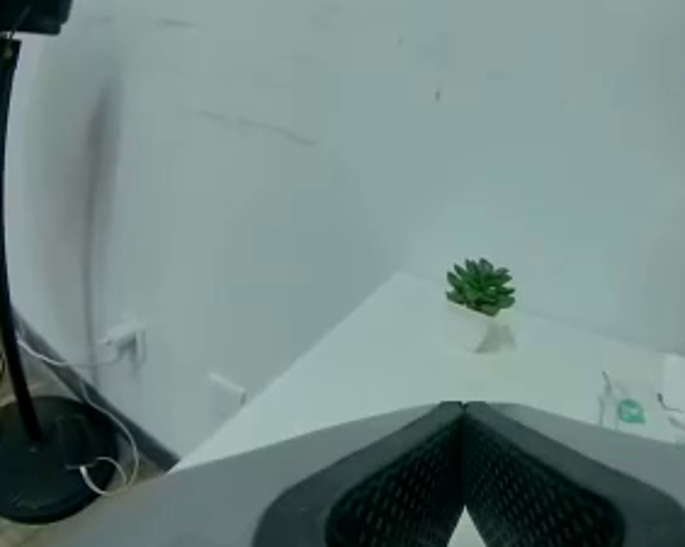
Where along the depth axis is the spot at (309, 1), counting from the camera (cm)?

Approx. 48.6 cm

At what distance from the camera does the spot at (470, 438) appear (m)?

Approx. 0.092 m

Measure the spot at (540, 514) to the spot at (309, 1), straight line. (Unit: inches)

Approx. 25.0 in

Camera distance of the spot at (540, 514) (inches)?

Approx. 2.5 in

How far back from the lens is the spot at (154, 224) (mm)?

Approx. 717 mm

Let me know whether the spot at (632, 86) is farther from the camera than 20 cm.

Yep

